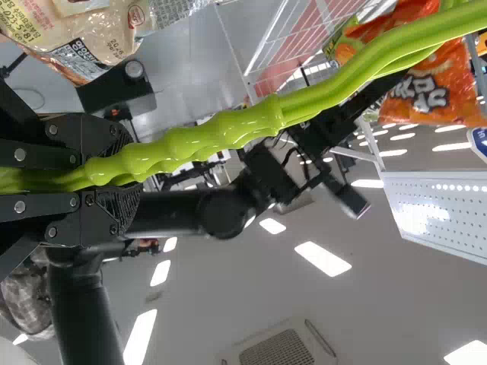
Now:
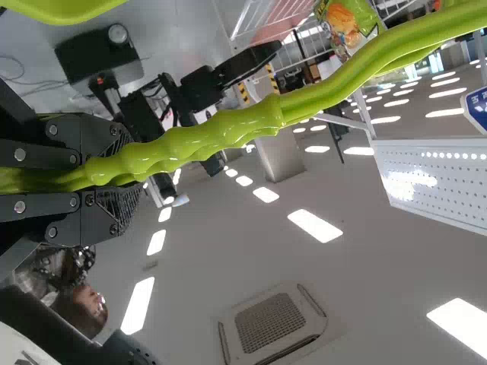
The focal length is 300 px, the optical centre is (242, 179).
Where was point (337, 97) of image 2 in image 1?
moved
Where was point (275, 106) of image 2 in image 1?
moved
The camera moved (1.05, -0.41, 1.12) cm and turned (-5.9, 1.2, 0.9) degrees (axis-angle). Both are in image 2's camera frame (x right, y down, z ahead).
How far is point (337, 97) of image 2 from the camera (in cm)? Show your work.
Match in image 1: it moved, so can't triangulate
Depth ≈ 12.1 cm
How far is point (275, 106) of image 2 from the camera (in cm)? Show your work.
Match in image 1: it moved, so can't triangulate
Depth ≈ 12.1 cm
